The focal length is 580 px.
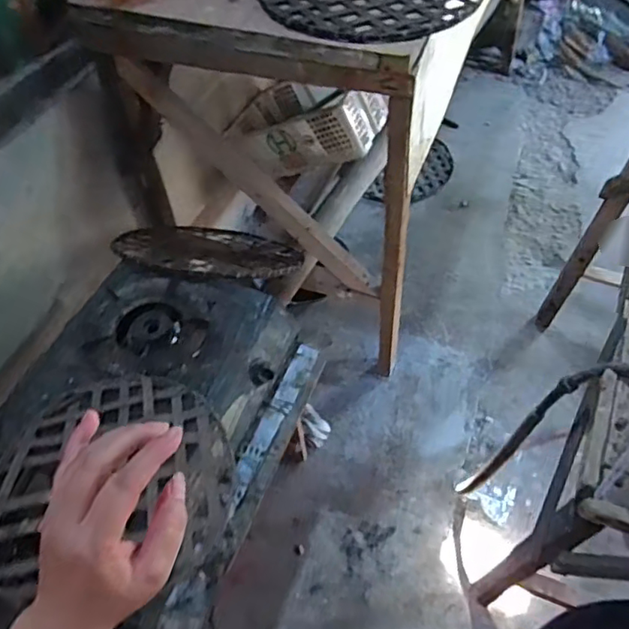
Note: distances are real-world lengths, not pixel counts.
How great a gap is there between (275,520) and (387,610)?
318 millimetres

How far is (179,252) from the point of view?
1244 mm

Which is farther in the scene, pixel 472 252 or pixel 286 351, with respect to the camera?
pixel 472 252

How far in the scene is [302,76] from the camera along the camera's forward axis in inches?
37.34

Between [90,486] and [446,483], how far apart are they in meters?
1.218

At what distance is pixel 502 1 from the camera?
2.196 metres

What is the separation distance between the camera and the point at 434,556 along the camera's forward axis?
131.6 centimetres

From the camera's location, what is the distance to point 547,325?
1.642 m

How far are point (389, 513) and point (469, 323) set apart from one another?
61.4cm

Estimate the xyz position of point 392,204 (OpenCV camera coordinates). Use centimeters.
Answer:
(14.8, -20.9, 108.9)

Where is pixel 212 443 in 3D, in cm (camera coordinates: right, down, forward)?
(-16.0, 20.1, 91.1)

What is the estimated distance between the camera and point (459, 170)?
2.112 meters

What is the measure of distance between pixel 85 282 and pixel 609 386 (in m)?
1.035

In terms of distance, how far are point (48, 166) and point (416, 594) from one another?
1.184 m

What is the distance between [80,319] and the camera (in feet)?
3.571

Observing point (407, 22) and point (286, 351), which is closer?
point (407, 22)

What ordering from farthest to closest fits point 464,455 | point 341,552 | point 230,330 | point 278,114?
point 278,114, point 464,455, point 341,552, point 230,330

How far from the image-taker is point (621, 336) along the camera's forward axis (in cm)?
82.9

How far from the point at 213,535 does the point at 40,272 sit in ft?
2.194

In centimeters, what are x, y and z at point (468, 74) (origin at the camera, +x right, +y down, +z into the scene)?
(64.4, -100.1, 237.6)

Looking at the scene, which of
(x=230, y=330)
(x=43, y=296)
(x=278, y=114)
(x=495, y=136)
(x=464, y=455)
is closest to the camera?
(x=230, y=330)

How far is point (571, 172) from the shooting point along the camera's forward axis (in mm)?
2091

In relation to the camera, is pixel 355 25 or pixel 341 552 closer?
pixel 355 25
